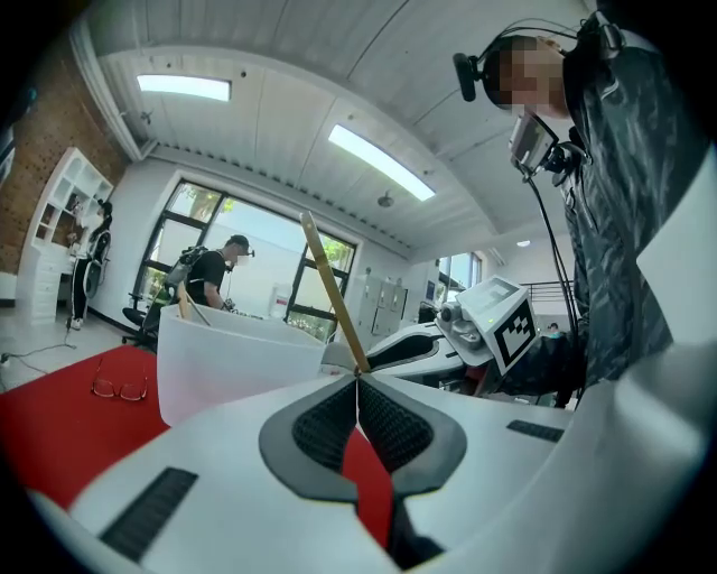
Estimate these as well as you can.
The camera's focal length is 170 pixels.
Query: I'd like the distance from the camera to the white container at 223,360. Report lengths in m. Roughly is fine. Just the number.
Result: 0.25
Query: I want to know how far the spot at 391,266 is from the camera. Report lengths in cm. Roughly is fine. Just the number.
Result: 373
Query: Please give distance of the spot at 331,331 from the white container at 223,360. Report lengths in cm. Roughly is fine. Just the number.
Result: 323
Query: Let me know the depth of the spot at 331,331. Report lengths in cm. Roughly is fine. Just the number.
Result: 336
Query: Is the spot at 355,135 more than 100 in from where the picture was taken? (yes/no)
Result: No
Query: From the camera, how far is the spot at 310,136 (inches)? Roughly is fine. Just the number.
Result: 62
